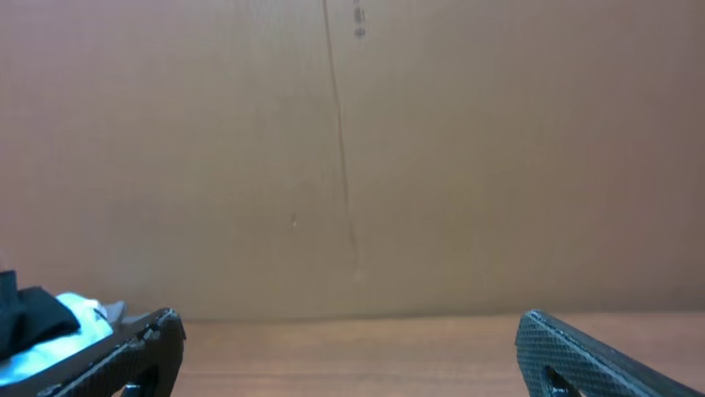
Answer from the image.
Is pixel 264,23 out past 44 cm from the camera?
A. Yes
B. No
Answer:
A.
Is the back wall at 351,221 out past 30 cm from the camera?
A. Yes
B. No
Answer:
A.
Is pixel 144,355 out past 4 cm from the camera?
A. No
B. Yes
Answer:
B.
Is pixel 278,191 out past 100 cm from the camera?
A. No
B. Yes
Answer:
A.
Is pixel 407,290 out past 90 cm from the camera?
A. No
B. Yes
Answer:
A.
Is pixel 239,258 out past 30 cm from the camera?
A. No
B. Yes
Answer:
B.
